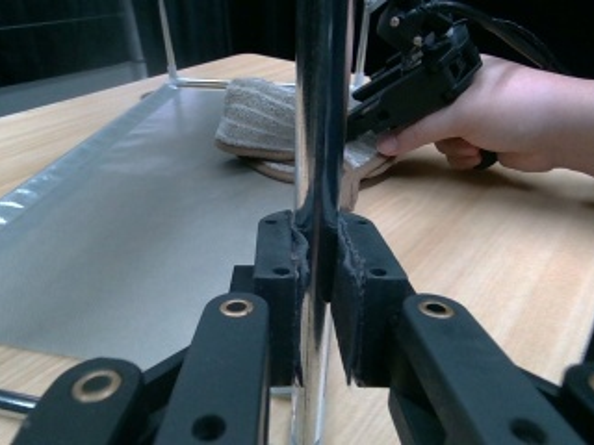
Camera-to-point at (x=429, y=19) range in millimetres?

Roughly 277 mm.

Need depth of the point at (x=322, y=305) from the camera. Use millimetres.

Roughly 101 mm.

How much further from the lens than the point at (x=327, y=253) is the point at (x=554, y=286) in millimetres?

Roughly 152 mm.

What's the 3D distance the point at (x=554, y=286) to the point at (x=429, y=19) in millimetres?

Roughly 189 mm.

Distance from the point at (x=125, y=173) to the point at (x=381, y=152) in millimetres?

Roughly 225 mm.

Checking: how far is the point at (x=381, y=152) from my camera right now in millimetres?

Roughly 323 mm.

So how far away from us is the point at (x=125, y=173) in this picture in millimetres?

Roughly 357 mm.

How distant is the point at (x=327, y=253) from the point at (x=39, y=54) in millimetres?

Roughly 2001 mm.

